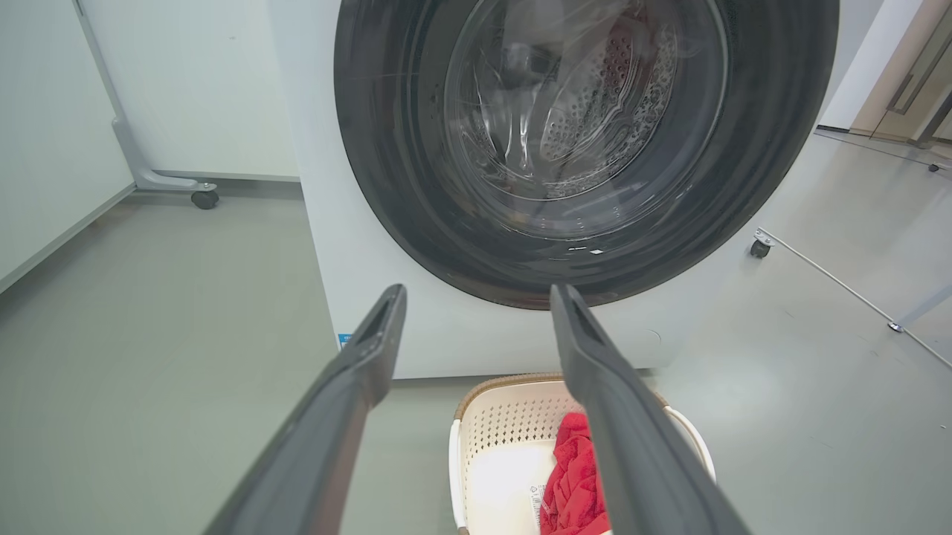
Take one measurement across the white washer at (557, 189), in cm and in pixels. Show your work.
Actual size ≈ 56.8 cm
Edges: (303, 189), (774, 189)
Size in pixels = 774 - 303 = 471 px
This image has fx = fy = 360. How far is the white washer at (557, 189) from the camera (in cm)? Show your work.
Distance from the camera = focal length * actual size / size in pixels = 360 * 56.8 / 471 = 43.4 cm
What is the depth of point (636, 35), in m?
0.366
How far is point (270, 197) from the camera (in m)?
1.156
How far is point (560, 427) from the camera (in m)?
0.572
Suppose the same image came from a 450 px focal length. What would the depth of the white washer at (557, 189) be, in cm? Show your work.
Distance from the camera = focal length * actual size / size in pixels = 450 * 56.8 / 471 = 54.3 cm
